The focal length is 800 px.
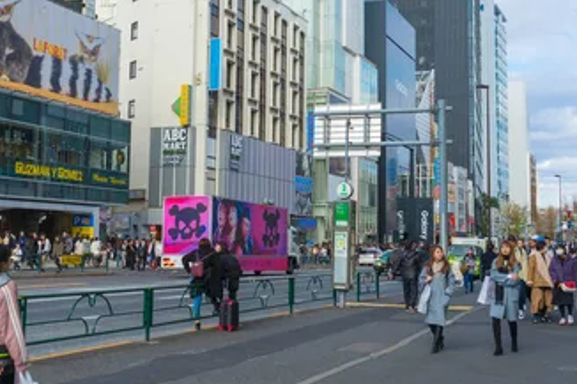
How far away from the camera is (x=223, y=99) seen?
60.4 m

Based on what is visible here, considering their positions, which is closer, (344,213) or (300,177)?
(344,213)

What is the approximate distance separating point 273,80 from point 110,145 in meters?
22.0

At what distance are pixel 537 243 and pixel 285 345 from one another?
20.8 ft

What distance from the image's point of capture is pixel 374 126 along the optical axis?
1037 inches

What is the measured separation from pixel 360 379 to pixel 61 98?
39592mm

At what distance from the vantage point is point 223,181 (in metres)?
59.9

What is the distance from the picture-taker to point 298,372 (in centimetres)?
1039

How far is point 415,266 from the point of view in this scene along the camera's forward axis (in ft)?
66.3

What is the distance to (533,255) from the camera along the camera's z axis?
56.3ft

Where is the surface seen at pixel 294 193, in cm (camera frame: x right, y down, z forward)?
(52, 13, 7208)

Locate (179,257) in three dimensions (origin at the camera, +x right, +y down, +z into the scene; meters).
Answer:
(-4.93, 2.95, 36.25)

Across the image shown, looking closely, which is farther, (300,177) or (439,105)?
(300,177)

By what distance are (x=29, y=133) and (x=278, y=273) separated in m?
15.6

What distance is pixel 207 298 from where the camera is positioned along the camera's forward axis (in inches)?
597

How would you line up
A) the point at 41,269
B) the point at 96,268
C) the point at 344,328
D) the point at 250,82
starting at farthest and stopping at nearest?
the point at 250,82
the point at 96,268
the point at 41,269
the point at 344,328

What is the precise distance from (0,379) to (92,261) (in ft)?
125

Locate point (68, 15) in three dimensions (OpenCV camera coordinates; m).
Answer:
(-13.24, -10.62, 47.11)

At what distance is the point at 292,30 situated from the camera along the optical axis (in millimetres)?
72894

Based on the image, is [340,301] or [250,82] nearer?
[340,301]

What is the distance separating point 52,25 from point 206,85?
15183 mm

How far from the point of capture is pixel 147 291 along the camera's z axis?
43.7 ft

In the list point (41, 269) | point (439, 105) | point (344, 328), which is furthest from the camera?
point (41, 269)
